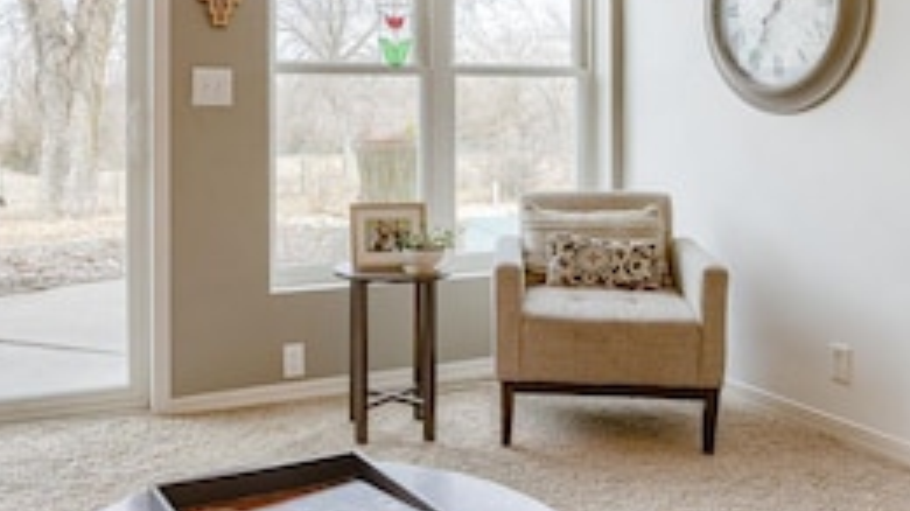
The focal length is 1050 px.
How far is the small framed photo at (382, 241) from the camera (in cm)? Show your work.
Edge pixels: (348, 227), (424, 227)
Physical size: about 26.8 cm
Size in the image = 424 - 348 = 76 px
Distance from the camera = focal length * physical size / size in the image = 1050 * 26.8 / 76 = 370.3 cm
